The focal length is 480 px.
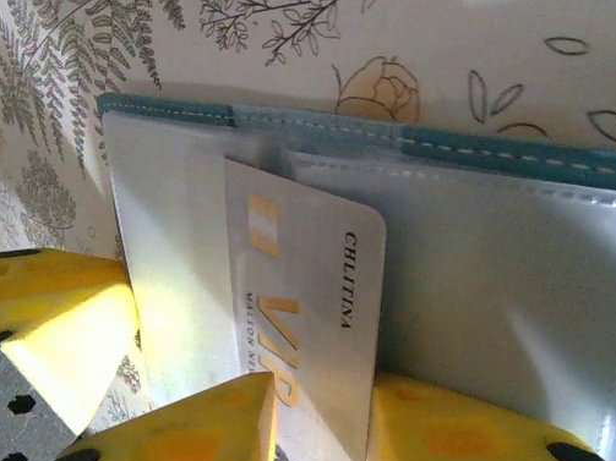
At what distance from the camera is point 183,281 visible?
4.96 inches

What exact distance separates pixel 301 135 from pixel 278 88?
1.3cm

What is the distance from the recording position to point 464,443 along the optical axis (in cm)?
6.6

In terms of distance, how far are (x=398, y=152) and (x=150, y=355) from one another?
0.117 m

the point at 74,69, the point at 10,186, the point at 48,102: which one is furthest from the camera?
the point at 10,186

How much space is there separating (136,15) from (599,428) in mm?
135

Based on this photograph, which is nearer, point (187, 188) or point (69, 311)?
point (187, 188)

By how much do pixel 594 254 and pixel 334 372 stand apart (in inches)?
1.88

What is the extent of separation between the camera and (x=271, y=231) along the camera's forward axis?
92 millimetres

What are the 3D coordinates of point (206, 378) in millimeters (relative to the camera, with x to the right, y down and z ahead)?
(-28, 41, 133)

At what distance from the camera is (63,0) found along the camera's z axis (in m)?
0.152

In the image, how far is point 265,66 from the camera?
98 mm

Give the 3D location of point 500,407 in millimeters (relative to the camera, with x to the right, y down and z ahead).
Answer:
(30, 27, 74)

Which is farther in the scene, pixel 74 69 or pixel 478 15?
pixel 74 69

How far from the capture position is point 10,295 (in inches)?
5.76

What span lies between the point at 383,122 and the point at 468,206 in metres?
0.021

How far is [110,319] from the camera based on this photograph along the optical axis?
143mm

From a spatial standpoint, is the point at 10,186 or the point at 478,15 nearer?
the point at 478,15

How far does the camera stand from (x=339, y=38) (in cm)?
8.4

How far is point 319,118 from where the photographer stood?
0.296ft

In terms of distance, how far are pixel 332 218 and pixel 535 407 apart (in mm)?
42

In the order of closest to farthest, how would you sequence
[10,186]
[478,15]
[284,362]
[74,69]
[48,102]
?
[478,15] < [284,362] < [74,69] < [48,102] < [10,186]

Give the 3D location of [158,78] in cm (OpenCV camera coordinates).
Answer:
(-4.0, -4.0, 12.6)
